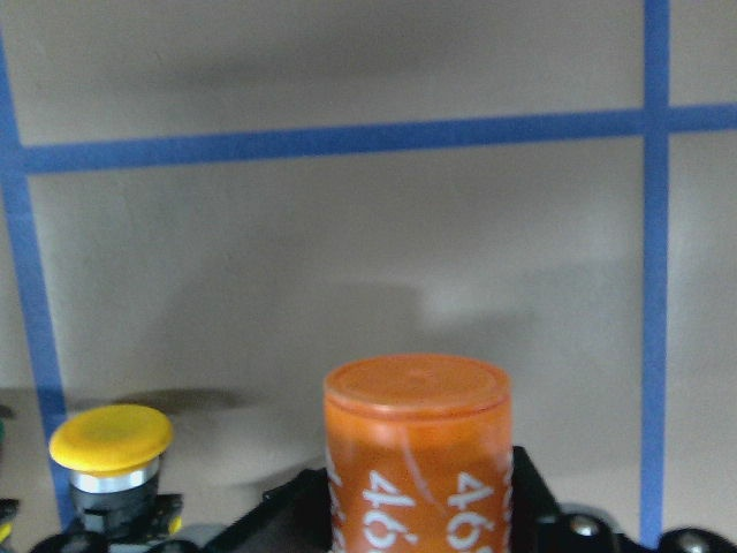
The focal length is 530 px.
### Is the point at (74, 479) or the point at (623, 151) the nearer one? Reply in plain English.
The point at (74, 479) is the nearer one.

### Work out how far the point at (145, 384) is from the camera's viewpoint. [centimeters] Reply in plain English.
Close to 20.4 centimeters.

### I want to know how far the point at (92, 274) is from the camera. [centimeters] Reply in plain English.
The camera is 19.7 centimeters from the point at (92, 274).

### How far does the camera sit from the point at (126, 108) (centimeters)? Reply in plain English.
Approximately 19.0 centimeters.

